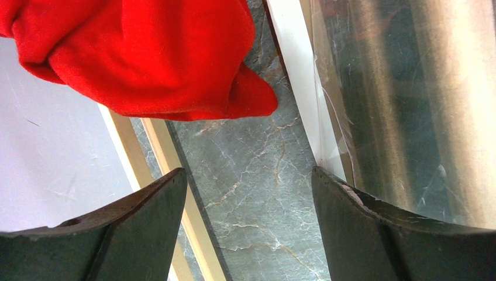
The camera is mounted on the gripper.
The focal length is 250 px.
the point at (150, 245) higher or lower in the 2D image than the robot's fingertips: lower
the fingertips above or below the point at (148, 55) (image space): below
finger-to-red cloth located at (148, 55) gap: 0.081 metres
